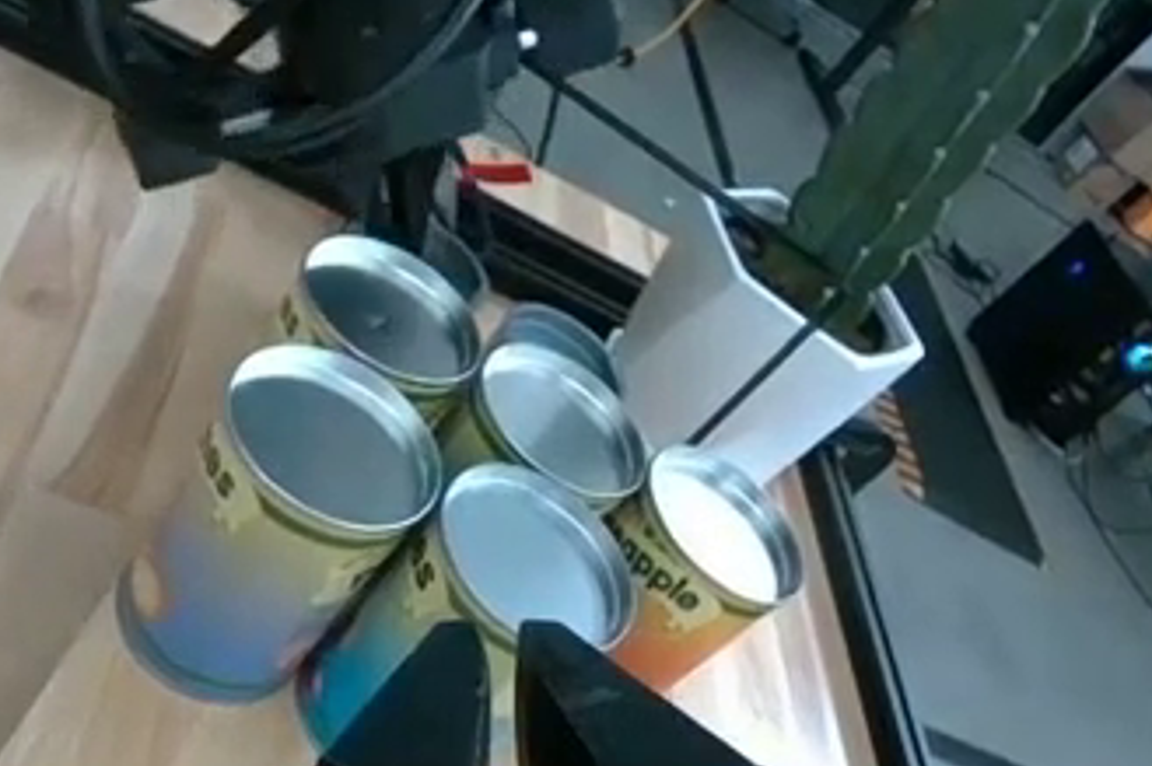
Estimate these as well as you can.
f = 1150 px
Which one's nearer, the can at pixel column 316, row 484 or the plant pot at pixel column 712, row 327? the can
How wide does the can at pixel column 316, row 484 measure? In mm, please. about 56 mm
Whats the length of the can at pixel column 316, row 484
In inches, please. about 4.5 in
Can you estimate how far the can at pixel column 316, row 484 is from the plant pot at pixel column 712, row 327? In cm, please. about 32.0 cm
